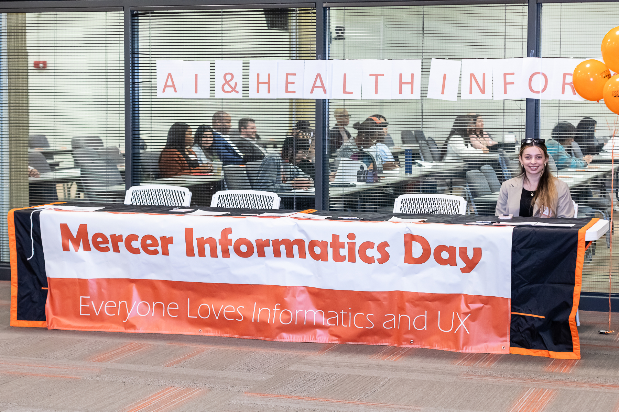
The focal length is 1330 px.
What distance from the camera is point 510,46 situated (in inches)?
406

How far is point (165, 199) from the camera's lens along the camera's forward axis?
416 inches

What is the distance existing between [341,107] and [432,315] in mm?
3576

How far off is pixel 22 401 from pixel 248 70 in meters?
5.41

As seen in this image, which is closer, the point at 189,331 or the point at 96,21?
the point at 189,331

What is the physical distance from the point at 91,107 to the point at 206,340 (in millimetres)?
4164

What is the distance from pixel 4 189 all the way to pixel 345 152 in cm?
330

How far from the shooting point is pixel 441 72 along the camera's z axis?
34.5 feet

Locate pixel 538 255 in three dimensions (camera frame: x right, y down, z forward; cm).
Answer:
(127, 27, 737)

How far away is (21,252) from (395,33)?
3654 millimetres

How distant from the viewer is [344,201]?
11.1 m

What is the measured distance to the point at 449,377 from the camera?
6.93 metres

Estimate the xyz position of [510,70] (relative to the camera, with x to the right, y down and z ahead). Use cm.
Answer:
(155, -105, 1025)

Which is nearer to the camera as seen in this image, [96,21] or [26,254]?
[26,254]

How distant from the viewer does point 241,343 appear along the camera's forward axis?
813 centimetres

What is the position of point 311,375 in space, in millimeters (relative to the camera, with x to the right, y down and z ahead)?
(8, 894, 7023)

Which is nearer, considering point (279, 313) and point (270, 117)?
point (279, 313)

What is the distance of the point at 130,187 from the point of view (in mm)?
10812

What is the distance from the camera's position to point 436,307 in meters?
7.73

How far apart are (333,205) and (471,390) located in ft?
15.6

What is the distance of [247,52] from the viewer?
11.2 metres
